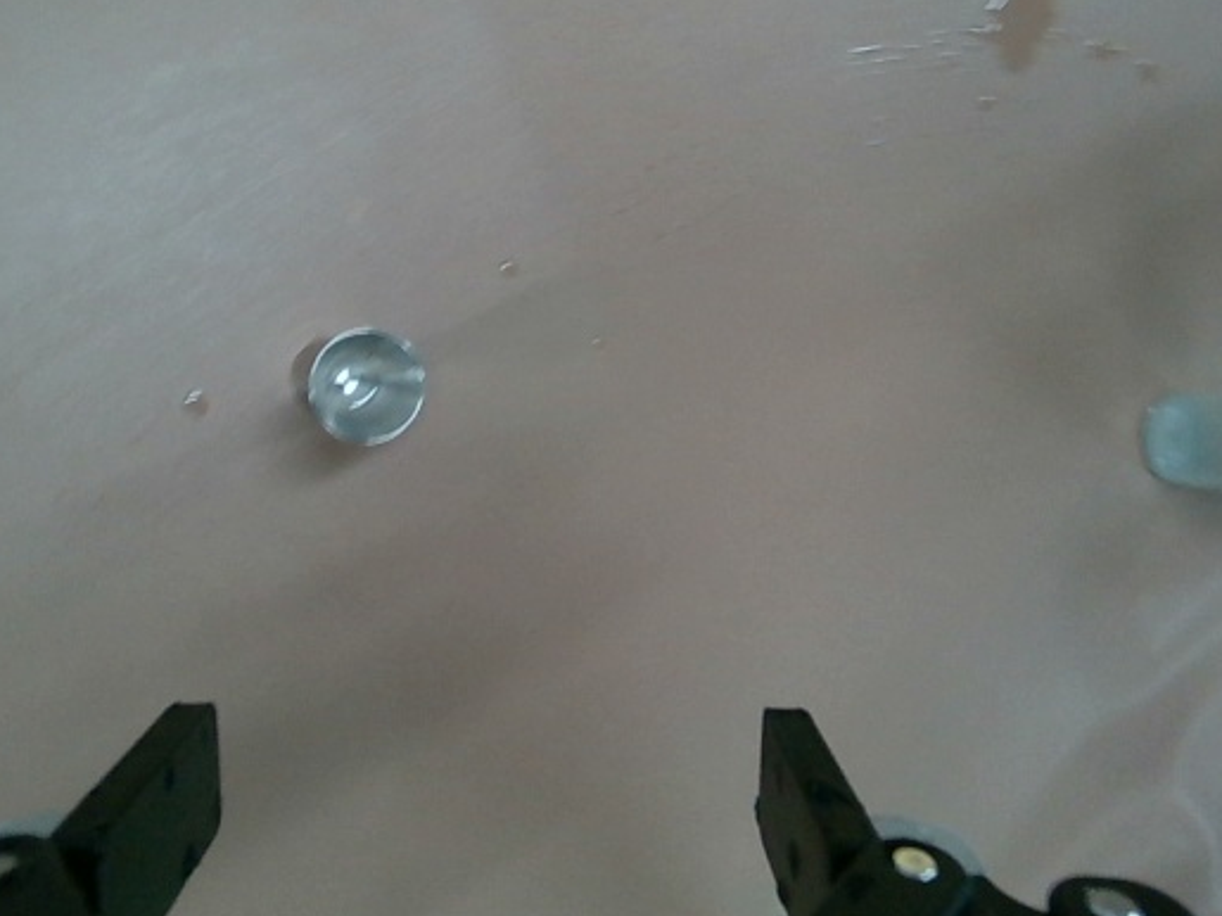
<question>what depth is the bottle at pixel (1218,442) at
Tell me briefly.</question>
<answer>The depth is 674mm.</answer>
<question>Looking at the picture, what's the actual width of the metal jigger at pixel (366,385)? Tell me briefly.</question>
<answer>Close to 51mm.</answer>
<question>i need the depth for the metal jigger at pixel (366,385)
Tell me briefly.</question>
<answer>Depth: 388mm.</answer>
